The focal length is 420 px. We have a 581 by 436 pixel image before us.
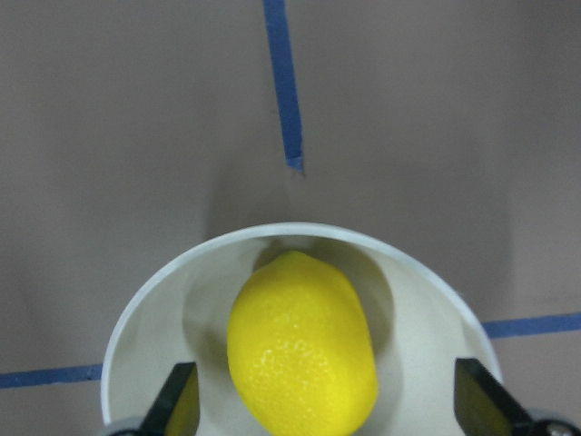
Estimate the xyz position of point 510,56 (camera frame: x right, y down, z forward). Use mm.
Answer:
(97, -72, 188)

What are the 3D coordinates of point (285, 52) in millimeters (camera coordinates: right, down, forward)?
(-3, -77, 196)

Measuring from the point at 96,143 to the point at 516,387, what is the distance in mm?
252

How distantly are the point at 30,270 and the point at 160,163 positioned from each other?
0.326 feet

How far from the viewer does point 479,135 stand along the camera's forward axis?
19.7 centimetres

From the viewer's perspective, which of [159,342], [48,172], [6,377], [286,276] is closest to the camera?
[286,276]

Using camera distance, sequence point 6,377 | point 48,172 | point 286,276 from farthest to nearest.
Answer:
point 6,377, point 48,172, point 286,276

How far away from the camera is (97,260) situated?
229 mm

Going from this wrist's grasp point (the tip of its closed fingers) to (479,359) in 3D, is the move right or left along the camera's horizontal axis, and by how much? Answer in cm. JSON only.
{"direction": "right", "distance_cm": 5.7}

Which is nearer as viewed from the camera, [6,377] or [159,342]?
[159,342]

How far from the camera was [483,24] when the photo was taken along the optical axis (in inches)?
7.33

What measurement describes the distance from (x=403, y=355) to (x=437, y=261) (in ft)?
0.17

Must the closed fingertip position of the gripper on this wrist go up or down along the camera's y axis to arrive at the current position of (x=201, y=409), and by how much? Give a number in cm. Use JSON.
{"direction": "down", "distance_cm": 4.6}

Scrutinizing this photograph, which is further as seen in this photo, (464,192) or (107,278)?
(107,278)

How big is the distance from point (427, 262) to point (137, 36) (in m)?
0.18

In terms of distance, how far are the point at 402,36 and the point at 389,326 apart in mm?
140

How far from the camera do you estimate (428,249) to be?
8.29 inches

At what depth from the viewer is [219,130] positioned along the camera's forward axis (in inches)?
8.15

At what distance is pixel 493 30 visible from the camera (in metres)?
0.19

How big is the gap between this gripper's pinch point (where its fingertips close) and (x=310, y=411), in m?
0.02

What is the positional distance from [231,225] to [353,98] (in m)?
0.09

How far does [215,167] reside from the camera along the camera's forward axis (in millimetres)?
211

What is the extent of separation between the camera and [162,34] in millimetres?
200

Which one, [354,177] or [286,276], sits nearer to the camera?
[286,276]

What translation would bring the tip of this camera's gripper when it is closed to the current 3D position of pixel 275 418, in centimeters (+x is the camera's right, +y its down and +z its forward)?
(-1.9, 2.5, 1.4)

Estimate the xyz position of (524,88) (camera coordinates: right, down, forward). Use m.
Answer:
(0.105, -0.059, 0.190)

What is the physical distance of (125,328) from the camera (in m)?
0.16
